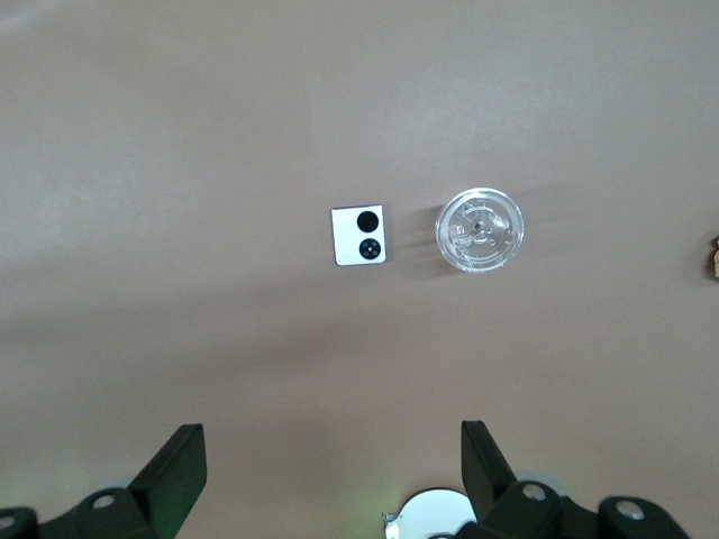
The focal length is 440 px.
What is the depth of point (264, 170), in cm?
64.0
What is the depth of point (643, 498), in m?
0.691
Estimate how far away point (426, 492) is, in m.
0.717
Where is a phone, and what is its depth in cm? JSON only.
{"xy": [360, 235], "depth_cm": 64.5}
